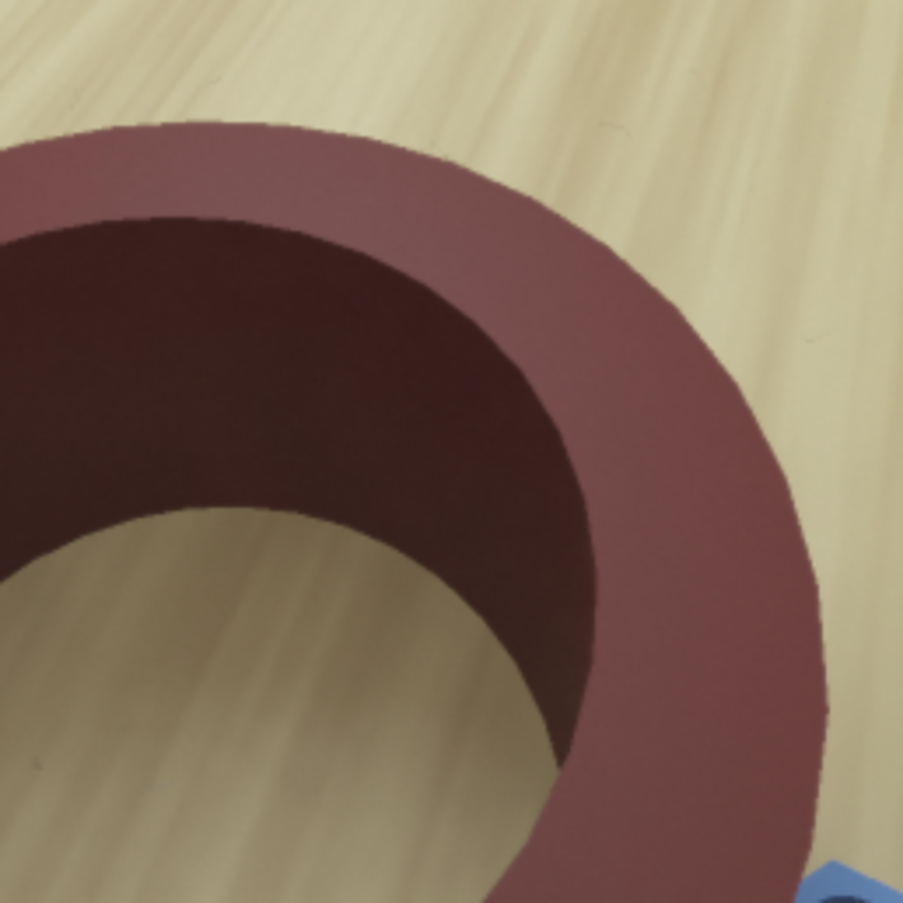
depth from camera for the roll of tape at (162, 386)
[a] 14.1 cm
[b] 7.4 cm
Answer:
a
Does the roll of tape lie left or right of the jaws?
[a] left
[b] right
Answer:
a
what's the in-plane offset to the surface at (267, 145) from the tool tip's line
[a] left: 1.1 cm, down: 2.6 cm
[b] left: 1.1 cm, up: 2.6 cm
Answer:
b
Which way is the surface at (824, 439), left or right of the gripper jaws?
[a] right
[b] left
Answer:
a
